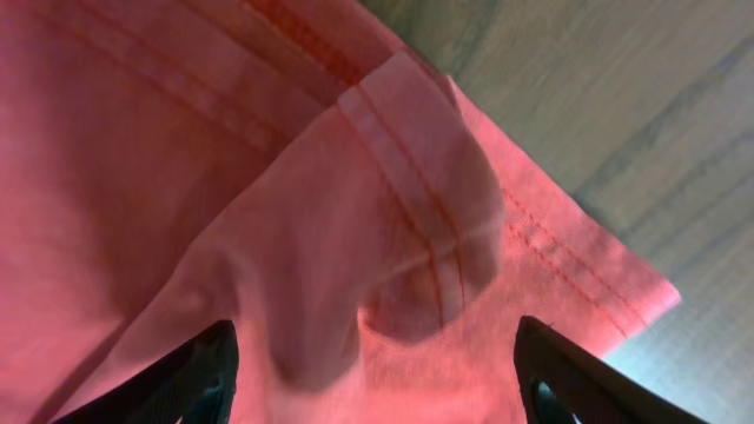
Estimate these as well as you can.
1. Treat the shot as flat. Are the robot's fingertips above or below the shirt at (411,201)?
Below.
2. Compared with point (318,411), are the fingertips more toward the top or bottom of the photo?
Top.
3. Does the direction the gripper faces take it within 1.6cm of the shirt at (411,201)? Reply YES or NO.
NO.
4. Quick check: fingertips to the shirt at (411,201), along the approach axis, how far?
~1.4cm.
